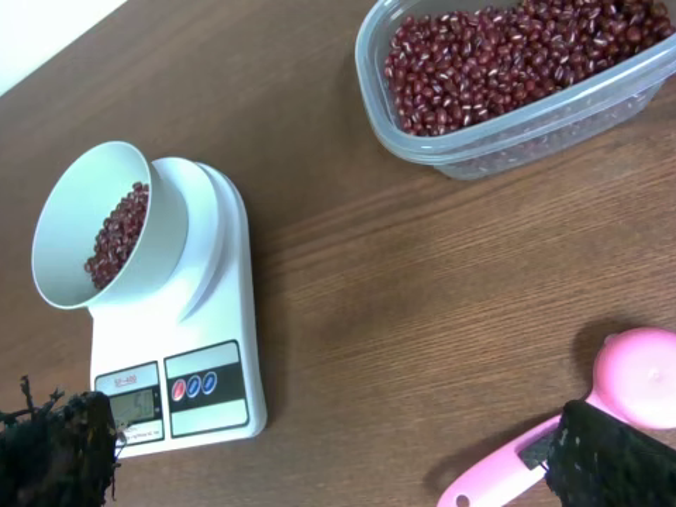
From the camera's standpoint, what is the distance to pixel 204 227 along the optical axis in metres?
0.325

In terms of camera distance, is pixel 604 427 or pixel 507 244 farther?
pixel 507 244

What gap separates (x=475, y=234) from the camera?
274 millimetres

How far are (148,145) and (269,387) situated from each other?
0.281 meters

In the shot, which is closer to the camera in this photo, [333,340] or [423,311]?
[423,311]

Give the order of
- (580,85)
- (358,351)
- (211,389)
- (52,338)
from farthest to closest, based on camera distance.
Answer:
(52,338)
(211,389)
(358,351)
(580,85)

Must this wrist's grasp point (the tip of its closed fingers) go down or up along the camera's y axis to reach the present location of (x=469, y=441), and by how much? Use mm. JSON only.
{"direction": "down", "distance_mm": 66}

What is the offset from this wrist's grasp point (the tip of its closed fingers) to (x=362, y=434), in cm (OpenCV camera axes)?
(1.4, 7.3, 17.6)

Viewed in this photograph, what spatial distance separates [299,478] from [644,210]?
248 millimetres

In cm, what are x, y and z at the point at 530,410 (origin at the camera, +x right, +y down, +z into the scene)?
(9.9, 8.1, 23.4)

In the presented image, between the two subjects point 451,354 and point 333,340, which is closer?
point 451,354

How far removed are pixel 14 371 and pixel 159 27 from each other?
0.390 meters

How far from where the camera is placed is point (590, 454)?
0.272 feet

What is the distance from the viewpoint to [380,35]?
26.1 cm

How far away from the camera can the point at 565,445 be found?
0.301ft

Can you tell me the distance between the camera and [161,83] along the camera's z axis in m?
0.471

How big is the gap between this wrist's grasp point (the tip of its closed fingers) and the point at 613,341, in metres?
0.174

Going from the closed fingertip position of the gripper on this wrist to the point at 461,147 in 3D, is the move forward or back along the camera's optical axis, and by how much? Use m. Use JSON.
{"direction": "forward", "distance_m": 0.120}

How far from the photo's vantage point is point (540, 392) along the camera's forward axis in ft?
0.769

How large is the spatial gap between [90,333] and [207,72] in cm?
26.6

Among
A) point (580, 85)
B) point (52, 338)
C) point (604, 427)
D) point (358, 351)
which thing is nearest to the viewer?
point (604, 427)

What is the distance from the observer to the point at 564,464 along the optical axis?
92 millimetres

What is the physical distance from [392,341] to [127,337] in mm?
204

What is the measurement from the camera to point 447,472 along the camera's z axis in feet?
0.799

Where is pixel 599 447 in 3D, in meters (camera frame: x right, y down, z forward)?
(0.046, 0.034, 0.080)

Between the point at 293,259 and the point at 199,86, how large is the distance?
225 mm

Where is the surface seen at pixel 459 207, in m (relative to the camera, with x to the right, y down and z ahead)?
(0.075, -0.028, 0.283)
